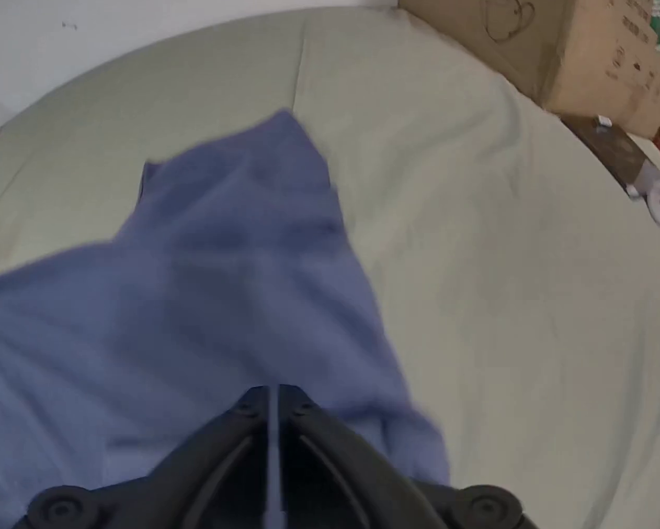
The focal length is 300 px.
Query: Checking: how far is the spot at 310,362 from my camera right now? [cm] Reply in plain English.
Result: From the viewpoint of this photo, the spot at 310,362 is 17 centimeters away.
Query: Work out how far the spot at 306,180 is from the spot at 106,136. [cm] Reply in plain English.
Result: distance from the spot at 306,180 to the spot at 106,136 is roughly 32 centimeters
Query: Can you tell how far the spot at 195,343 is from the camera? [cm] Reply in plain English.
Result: The spot at 195,343 lies at roughly 18 centimeters from the camera.
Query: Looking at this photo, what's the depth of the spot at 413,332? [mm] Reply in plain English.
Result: Looking through the camera, the spot at 413,332 is about 183 millimeters away.
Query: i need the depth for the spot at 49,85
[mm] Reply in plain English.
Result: From where the picture was taken, the spot at 49,85 is about 509 millimeters away.
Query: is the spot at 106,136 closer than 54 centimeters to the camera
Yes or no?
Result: yes
